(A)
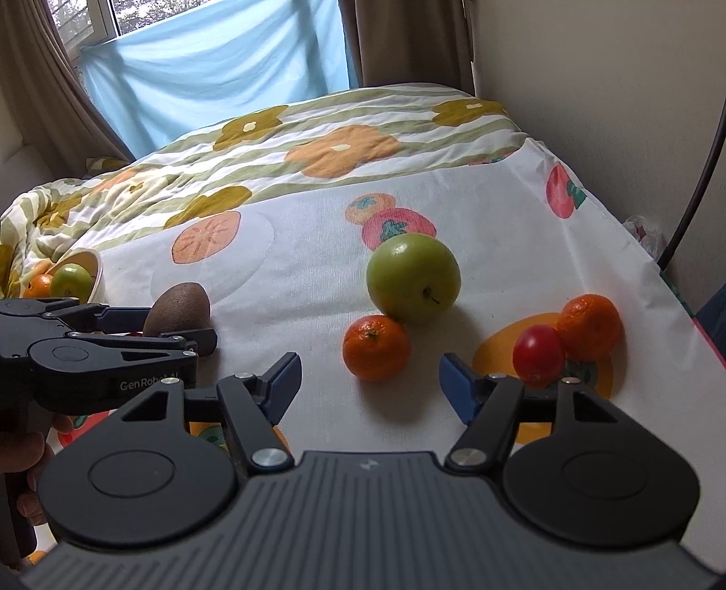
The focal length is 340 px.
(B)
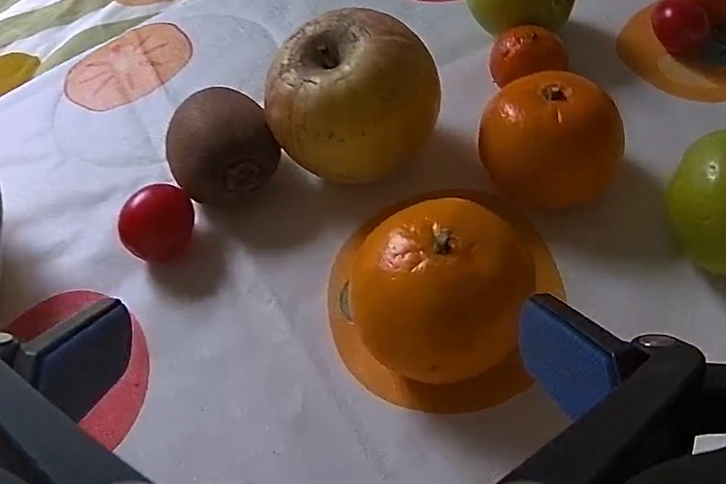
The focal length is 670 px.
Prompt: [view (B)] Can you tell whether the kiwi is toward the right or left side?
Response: left

